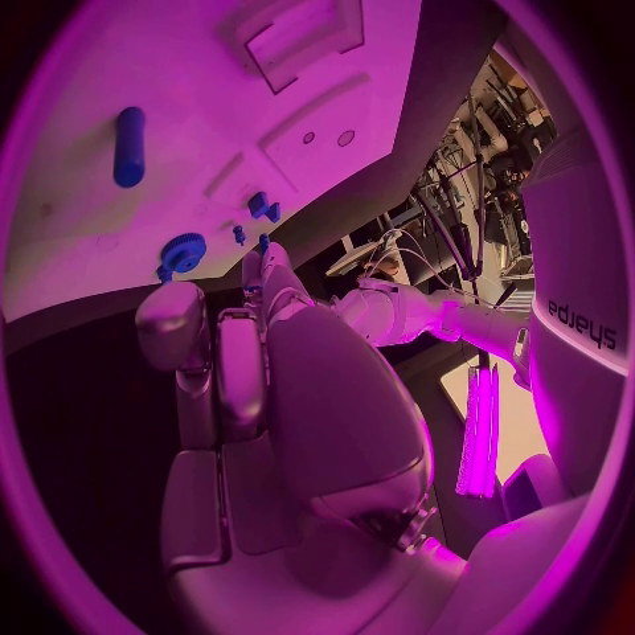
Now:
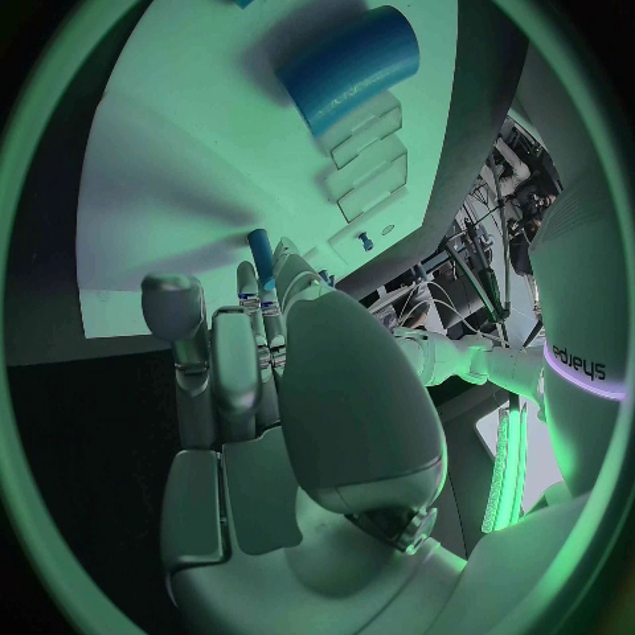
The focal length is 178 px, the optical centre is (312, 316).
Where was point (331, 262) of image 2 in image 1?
[270, 181]
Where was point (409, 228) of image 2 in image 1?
[375, 149]
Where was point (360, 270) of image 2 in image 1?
[316, 205]
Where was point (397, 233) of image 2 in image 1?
[359, 151]
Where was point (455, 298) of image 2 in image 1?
[424, 256]
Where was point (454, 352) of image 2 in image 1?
[426, 307]
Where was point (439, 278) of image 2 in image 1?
[408, 235]
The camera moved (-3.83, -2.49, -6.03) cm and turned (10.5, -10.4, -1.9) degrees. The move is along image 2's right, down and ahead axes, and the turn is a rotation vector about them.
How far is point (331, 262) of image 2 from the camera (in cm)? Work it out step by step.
Match in image 1: (270, 181)
Lens distortion: too large to triangulate
Estimated depth ≈ 26.6 cm
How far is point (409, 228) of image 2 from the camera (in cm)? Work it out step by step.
Match in image 1: (375, 149)
Lens distortion: too large to triangulate
Estimated depth ≈ 28.5 cm
